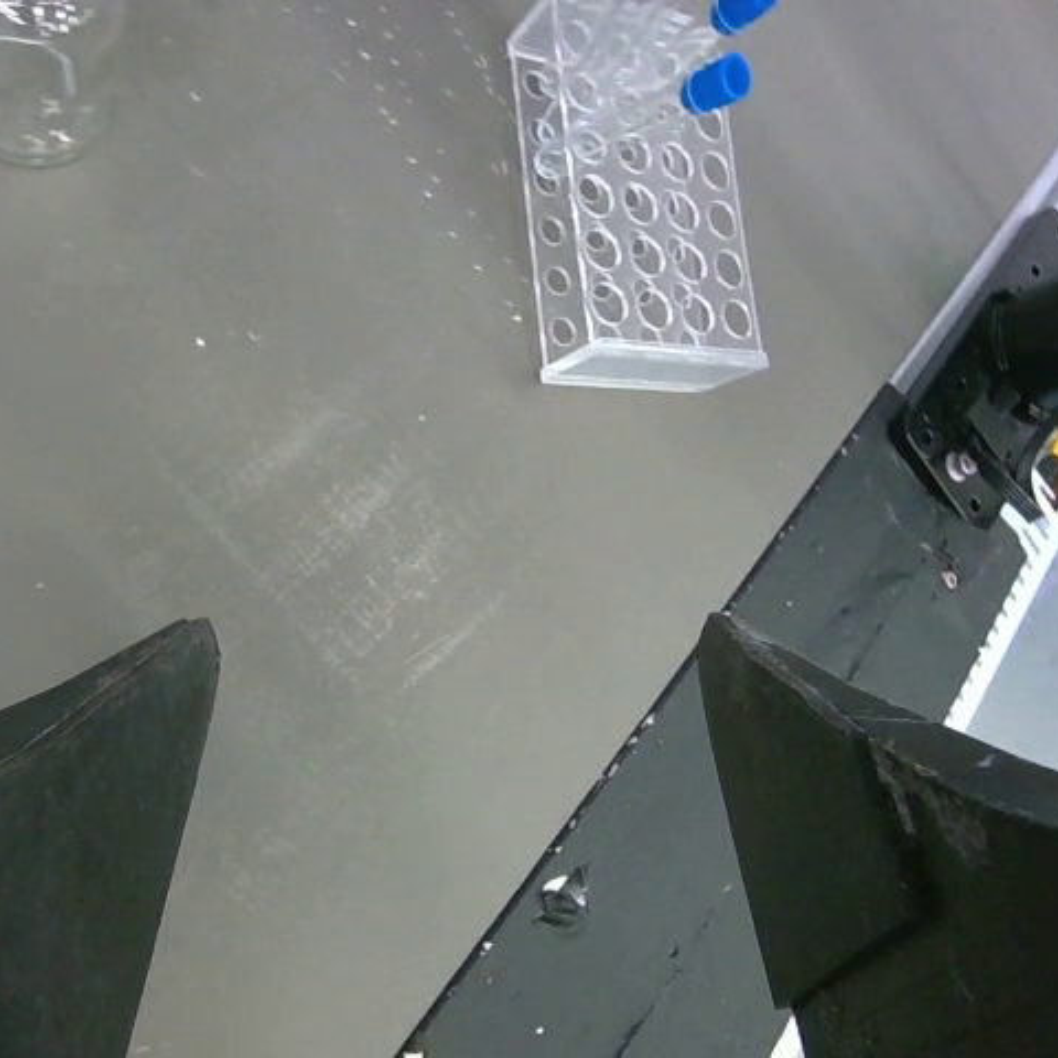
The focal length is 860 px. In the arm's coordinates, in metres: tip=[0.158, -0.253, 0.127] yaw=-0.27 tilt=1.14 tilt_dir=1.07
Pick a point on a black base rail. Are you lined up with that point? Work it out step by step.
Black base rail: at (790, 730)
Going straight down, the gripper lands at: (283, 670)
Offset right in the picture ≈ 0.020 m
Offset up in the picture ≈ -0.014 m
Picture right, in the arm's axes = (cos(yaw), sin(yaw)) = (cos(-0.27), sin(-0.27)) = (0.964, -0.267)
Picture up, in the arm's axes = (-sin(yaw), cos(yaw)) = (0.267, 0.964)
Move = offset right * picture right + offset up * picture up = 0.020 * (0.964, -0.267) + (-0.014) * (0.267, 0.964) = (0.016, -0.019) m
Target = tip + move = (0.158, -0.253) + (0.016, -0.019) = (0.174, -0.272) m
Length of the move = sqrt(0.016^2 + (-0.019)^2) = 0.025 m
Lined up (within 0.02 m)? 0.025 >= 0.02, so no
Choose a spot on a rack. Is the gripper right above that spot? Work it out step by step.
Rack: at (640, 221)
Going straight down, the gripper lands at: (283, 670)
Offset right in the picture ≈ 0.107 m
Offset up in the picture ≈ 0.152 m
Picture right, in the arm's axes = (cos(yaw), sin(yaw)) = (cos(-0.27), sin(-0.27)) = (0.964, -0.267)
Picture up, in the arm's axes = (-sin(yaw), cos(yaw)) = (0.267, 0.964)
Move = offset right * picture right + offset up * picture up = 0.107 * (0.964, -0.267) + 0.152 * (0.267, 0.964) = (0.144, 0.118) m
Target = tip + move = (0.158, -0.253) + (0.144, 0.118) = (0.302, -0.135) m
Length of the move = sqrt(0.144^2 + 0.118^2) = 0.186 m
Lined up (within 0.02 m)? 0.186 >= 0.02, so no
